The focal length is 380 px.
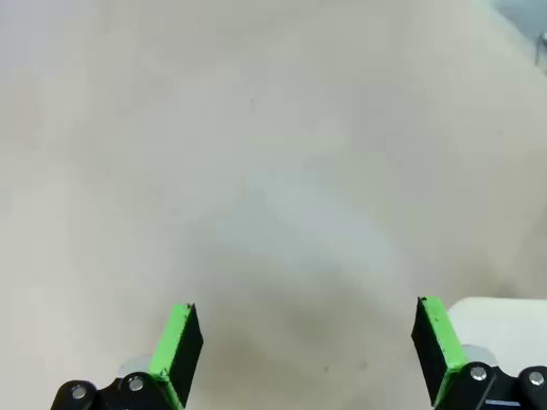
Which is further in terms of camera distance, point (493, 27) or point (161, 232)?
point (493, 27)

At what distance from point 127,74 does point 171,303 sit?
162 mm

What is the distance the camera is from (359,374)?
0.800 ft

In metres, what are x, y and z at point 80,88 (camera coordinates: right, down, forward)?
(-0.141, -0.085, 0.249)

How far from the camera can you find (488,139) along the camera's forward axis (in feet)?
0.900

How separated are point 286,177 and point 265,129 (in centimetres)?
3.6

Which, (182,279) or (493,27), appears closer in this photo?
(182,279)

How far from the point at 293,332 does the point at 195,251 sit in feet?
0.270

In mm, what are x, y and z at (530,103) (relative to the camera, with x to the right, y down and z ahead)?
(230, -93, 284)

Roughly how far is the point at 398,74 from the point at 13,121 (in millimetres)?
295

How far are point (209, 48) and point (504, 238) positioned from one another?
0.876 ft

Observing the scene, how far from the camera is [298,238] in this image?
25.1 cm

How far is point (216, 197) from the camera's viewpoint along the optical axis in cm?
24.9

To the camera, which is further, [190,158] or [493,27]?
[493,27]

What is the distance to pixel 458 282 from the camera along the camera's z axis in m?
0.258

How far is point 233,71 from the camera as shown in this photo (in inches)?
10.25

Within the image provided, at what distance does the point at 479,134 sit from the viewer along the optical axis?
27.4 centimetres

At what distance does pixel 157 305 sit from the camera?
0.238m

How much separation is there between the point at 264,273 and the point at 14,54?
26.5 centimetres

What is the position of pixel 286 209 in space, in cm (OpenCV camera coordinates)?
(0.9, 0.3, 25.2)

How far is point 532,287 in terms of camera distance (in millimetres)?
264
